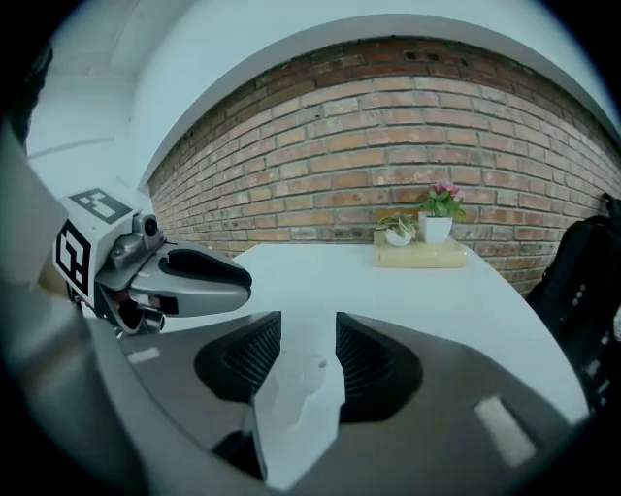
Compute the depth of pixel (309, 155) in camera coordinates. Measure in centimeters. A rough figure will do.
44
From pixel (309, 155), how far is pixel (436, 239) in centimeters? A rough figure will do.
44
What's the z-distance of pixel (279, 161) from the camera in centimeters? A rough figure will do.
48
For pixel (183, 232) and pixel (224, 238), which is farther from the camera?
pixel (183, 232)
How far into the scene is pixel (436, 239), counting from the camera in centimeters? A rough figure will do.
29
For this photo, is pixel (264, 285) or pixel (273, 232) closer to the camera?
pixel (264, 285)
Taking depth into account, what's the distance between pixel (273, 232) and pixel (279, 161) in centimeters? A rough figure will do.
28
